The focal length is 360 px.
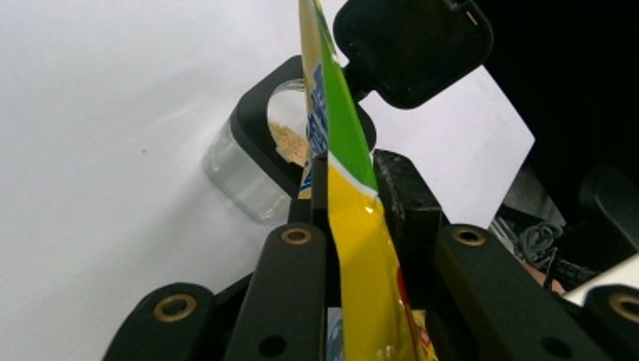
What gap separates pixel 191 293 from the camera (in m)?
0.063

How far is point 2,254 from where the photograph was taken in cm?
18.8

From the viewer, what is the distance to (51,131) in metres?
0.213

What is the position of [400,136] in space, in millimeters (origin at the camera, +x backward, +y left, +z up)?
(-354, -80, 43)

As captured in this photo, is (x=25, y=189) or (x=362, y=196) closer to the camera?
(x=362, y=196)

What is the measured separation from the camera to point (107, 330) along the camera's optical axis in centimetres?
20.1

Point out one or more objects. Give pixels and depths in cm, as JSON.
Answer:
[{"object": "jar", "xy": [246, 171], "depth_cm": 25.6}]

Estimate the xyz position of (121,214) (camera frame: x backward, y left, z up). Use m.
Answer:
(-0.219, 0.119, -0.021)

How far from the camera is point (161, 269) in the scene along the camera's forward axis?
0.222 m

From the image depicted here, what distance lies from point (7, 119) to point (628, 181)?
1.834 feet

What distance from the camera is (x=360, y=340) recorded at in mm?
71

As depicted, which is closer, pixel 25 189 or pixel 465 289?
pixel 465 289

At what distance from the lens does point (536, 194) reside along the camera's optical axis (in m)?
1.426

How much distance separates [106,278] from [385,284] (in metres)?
0.191

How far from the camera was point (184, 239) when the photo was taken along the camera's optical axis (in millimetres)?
233

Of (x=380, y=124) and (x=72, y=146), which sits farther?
(x=380, y=124)

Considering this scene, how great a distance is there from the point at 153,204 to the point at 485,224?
32.0cm

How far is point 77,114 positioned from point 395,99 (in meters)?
0.195
